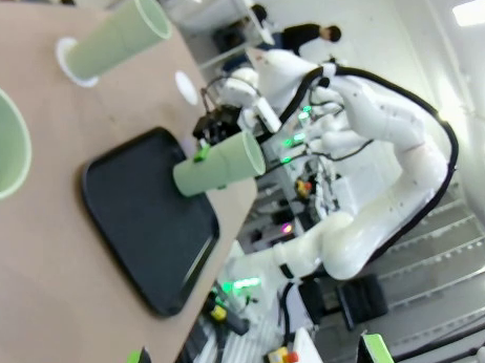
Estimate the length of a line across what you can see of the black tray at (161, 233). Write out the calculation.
Actual size ≈ 26.3 cm
Edge pixels: (118, 147), (191, 288)
Size in pixels = √((191 - 118)² + (288 - 147)²) = 159 px
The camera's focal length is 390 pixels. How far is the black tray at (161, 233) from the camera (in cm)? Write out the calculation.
Depth = focal length × actual size / size in pixels = 390 × 26.3 / 159 = 64.5 cm
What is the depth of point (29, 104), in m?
0.45
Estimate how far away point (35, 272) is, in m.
0.38
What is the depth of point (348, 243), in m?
0.96
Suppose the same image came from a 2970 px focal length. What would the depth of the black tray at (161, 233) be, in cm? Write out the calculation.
Depth = focal length × actual size / size in pixels = 2970 × 26.3 / 159 = 491.3 cm
